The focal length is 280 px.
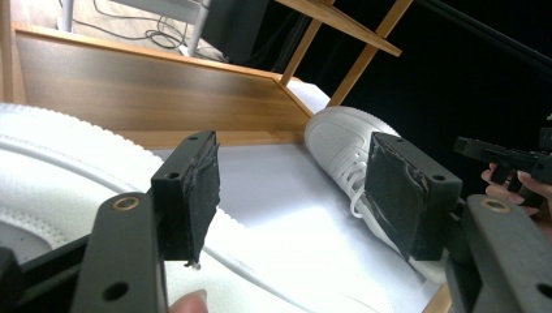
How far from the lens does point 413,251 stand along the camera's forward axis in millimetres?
81

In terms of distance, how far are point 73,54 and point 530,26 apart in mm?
1381

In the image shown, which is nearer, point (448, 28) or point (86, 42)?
point (86, 42)

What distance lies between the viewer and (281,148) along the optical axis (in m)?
0.43

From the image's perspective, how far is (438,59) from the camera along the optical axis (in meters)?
1.20

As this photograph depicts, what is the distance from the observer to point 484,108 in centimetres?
108.8

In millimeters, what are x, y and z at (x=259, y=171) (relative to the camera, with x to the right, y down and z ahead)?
(-21, 19, 363)

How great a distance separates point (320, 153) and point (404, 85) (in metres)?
1.06

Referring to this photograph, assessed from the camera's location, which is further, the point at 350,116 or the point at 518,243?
the point at 350,116

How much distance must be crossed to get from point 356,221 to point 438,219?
1.052 feet

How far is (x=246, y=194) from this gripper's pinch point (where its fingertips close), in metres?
0.21

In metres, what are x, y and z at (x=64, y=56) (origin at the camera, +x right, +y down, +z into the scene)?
(-0.258, -0.122, 0.341)

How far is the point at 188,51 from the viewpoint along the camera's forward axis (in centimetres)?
209.0

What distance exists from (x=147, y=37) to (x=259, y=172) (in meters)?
2.13

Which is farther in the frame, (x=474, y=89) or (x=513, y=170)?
(x=474, y=89)

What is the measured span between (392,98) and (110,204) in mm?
1413

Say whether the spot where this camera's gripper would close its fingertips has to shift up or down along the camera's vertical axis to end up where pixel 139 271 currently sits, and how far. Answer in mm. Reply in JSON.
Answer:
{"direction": "down", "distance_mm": 19}

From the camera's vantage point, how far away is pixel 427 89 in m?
1.22

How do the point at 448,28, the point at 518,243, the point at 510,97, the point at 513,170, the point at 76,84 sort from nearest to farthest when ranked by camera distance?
the point at 518,243 → the point at 76,84 → the point at 513,170 → the point at 510,97 → the point at 448,28

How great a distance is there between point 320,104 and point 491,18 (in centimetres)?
92.8

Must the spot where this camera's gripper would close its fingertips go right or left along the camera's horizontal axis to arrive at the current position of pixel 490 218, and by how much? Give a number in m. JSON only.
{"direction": "right", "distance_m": 0.038}

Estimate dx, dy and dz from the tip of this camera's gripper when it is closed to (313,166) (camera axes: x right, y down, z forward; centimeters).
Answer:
(4.7, 1.3, 32.6)

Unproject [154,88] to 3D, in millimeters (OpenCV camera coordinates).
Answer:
(-166, -93, 383)

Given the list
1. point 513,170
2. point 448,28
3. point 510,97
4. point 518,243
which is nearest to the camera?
point 518,243

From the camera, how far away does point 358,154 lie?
0.37 m

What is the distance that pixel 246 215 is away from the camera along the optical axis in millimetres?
295

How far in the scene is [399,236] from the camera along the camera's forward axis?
0.289 ft
